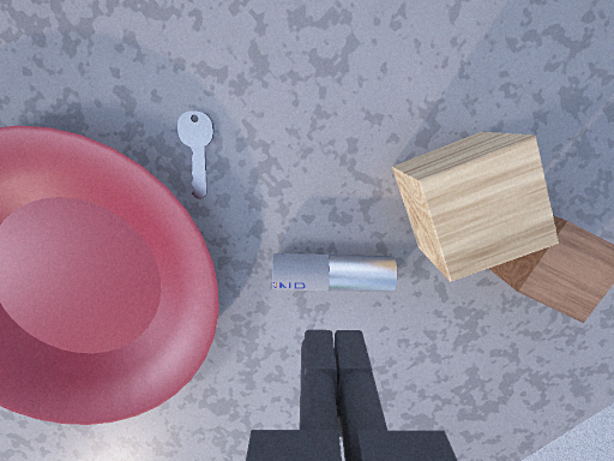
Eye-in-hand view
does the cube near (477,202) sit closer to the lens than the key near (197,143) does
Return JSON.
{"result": true}
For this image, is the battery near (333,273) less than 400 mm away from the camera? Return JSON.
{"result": true}
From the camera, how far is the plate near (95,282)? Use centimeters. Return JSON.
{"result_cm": 22.4}
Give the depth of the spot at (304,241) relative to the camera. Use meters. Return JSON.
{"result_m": 0.222}
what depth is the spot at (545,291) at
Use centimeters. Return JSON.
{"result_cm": 18.7}
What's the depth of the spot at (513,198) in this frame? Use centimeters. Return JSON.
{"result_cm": 16.3}
